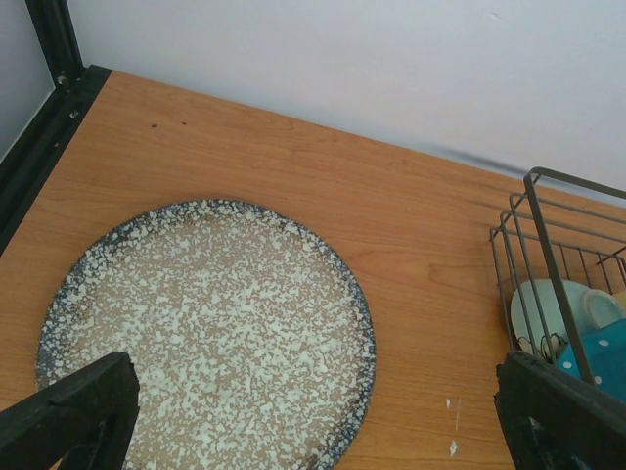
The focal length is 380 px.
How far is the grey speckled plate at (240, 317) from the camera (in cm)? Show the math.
True size ≈ 27.3 cm
Opposite edges: (41, 335), (372, 333)
Apparent size = √((372 - 41)² + (335 - 333)²) = 331 px
Distance from the camera = focal length × true size / apparent size = 380 × 27.3 / 331 = 31.3 cm
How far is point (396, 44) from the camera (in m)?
0.434
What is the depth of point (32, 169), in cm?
39.7
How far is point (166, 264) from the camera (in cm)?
35.4
